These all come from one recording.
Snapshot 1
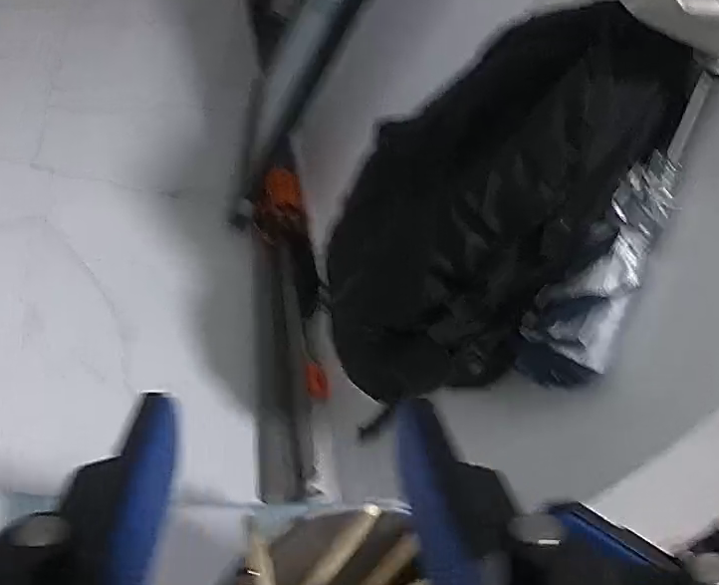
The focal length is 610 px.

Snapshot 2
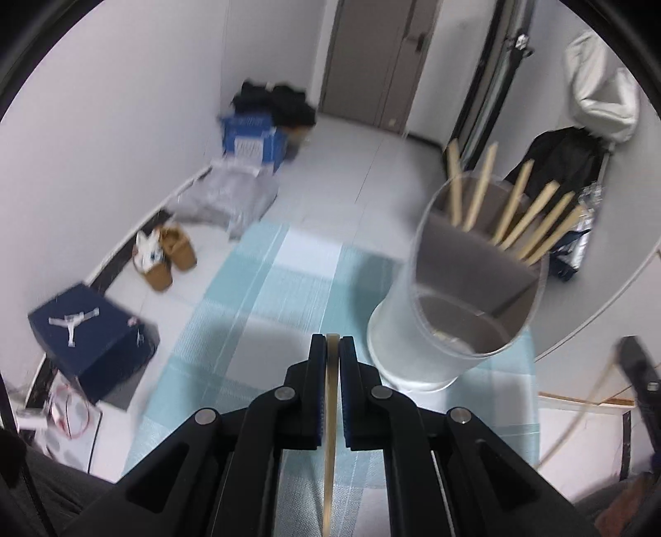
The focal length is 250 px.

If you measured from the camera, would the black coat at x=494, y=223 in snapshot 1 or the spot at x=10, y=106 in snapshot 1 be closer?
The black coat at x=494, y=223 in snapshot 1.
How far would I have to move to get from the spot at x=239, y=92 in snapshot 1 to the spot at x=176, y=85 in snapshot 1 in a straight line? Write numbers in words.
Seven inches.
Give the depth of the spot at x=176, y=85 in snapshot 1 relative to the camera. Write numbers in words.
Fifty-six inches.
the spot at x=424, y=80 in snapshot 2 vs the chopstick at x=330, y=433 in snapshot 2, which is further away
The spot at x=424, y=80 in snapshot 2.
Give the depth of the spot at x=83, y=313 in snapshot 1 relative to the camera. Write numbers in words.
Thirty-five inches.
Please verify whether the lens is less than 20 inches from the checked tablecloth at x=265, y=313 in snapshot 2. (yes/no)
Yes.
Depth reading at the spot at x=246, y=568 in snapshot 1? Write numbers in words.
Seven inches.
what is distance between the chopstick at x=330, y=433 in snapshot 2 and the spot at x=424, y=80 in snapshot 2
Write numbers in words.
Ninety-nine inches.
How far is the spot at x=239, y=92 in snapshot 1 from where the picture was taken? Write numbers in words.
Sixty-one inches.
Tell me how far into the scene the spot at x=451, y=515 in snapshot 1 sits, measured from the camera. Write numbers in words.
Four inches.
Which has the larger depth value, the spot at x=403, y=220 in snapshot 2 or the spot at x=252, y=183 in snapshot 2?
The spot at x=403, y=220 in snapshot 2.
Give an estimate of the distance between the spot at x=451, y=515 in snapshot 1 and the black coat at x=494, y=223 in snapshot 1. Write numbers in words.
Seventeen inches.
